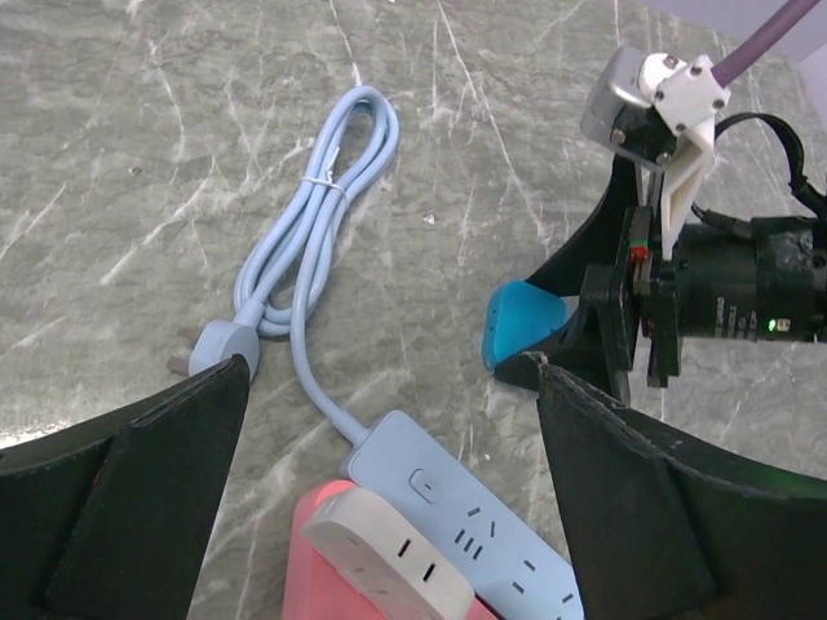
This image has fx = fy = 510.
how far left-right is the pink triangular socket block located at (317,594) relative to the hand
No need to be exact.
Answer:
Left: 0.03 metres
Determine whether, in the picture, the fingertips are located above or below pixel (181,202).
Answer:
Below
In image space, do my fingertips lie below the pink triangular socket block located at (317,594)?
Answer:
No
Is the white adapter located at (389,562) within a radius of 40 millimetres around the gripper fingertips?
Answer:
No
